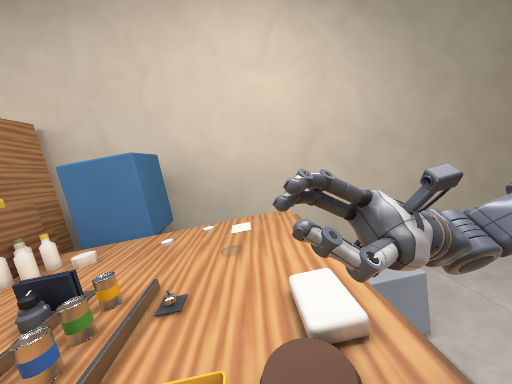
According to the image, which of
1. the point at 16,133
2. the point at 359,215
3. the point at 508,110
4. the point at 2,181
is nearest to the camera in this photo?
the point at 359,215

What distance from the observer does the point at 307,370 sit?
327mm

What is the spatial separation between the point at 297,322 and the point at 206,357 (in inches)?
7.97

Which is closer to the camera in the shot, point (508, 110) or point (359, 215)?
point (359, 215)

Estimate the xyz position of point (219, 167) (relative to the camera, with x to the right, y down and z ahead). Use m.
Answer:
(-0.346, -0.232, 2.077)

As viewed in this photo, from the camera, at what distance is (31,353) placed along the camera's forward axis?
1.421ft

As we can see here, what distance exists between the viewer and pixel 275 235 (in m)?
1.04

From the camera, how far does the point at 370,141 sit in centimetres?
213.2

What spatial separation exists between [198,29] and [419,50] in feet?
6.67

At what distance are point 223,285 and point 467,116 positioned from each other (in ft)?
9.29

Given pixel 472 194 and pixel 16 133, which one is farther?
pixel 472 194

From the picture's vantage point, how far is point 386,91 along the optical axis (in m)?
2.08

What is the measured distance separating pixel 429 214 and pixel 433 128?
100.41 inches

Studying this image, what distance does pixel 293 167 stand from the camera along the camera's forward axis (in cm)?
212.0

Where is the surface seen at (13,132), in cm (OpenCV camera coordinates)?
(-188.5, -46.2, 170.1)

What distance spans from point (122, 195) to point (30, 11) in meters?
1.83

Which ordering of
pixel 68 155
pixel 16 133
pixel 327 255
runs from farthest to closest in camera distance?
1. pixel 68 155
2. pixel 16 133
3. pixel 327 255

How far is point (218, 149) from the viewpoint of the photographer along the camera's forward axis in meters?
2.05

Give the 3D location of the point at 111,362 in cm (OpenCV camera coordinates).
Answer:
(-30.9, 36.4, 46.7)

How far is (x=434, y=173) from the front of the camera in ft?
0.65

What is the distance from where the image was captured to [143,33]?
188.2cm

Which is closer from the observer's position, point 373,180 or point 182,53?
point 182,53

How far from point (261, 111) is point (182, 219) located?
127.3cm
